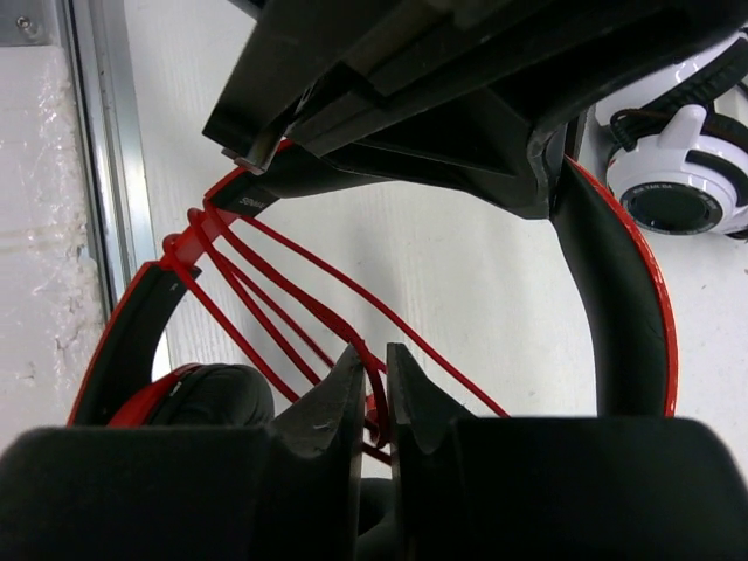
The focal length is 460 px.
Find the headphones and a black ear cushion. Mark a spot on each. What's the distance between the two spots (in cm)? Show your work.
Headphones: pixel (676, 174), depth ≈ 30.4 cm
Black ear cushion: pixel (726, 70), depth ≈ 29.2 cm
Gap across the image ≈ 6.9 cm
Depth gap = 30.4 - 29.2 = 1.2 cm
Distance = √(gap across the image² + depth gap²) = √(6.9² + 1.2²) = 7.0 cm
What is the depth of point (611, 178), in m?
0.35
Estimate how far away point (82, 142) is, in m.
0.31
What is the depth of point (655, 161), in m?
0.31
